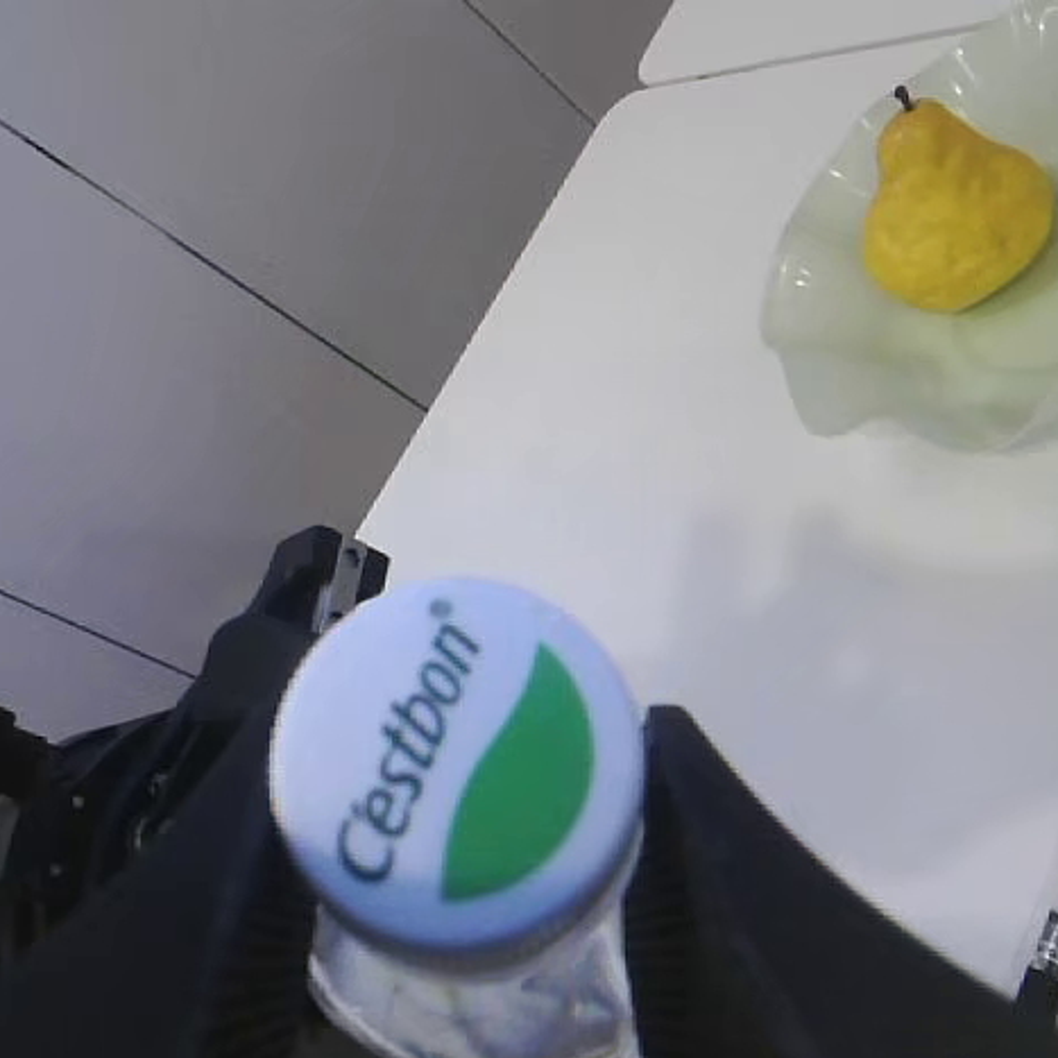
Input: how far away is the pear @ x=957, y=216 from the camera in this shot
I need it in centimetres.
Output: The pear @ x=957, y=216 sits about 45.6 cm away.
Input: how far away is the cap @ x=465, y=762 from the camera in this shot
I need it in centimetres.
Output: The cap @ x=465, y=762 sits about 9.3 cm away.
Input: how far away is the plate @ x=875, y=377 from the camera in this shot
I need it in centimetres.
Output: The plate @ x=875, y=377 sits about 48.0 cm away.
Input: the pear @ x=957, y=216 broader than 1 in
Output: yes
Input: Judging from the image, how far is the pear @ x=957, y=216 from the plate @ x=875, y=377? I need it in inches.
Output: I'd say 2.8 in.
